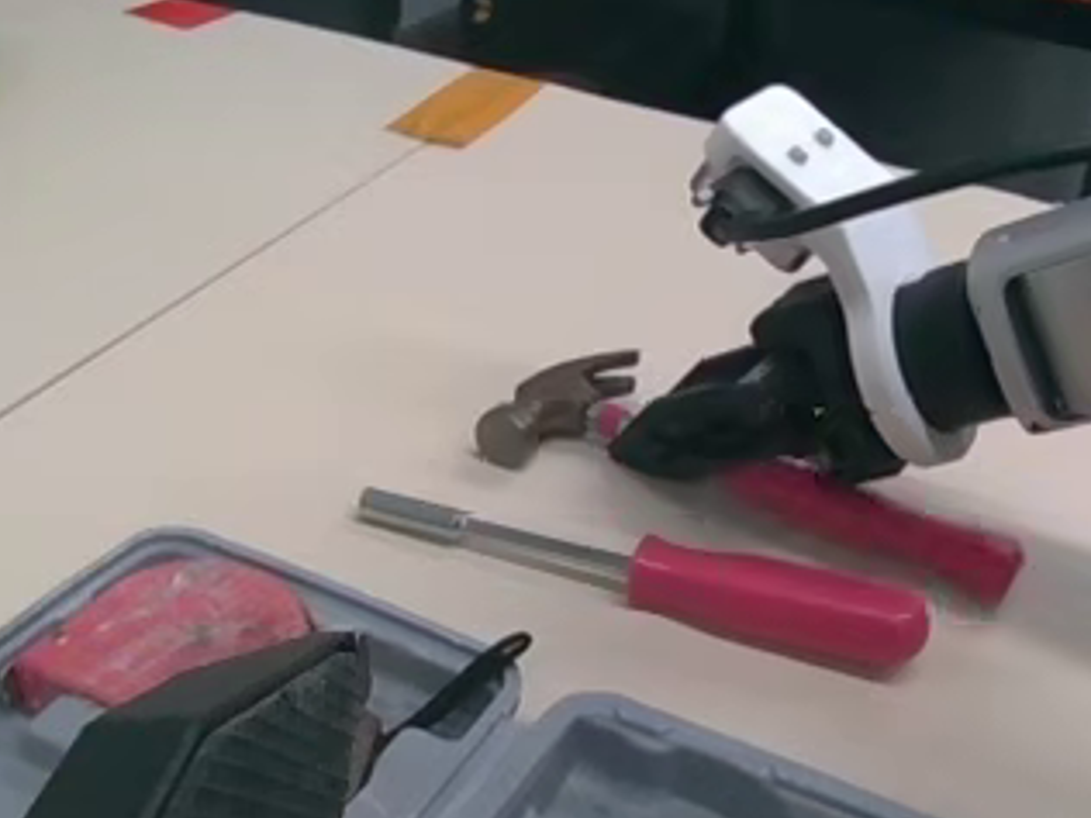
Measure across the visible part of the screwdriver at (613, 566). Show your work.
Actual size ≈ 17.3 cm
Edges: (357, 507), (926, 638)
Apparent size = √((926 − 357)² + (638 − 507)²) = 584 px
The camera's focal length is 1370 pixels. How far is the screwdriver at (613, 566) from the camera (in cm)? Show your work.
Distance = focal length × actual size ÷ apparent size = 1370 × 17.3 ÷ 584 = 40.6 cm
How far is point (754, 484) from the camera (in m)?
0.445
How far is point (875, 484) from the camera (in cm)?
46.7
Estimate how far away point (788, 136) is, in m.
0.398
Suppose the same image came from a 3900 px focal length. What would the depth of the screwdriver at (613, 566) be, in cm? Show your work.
Distance = focal length × actual size ÷ apparent size = 3900 × 17.3 ÷ 584 = 115.5 cm
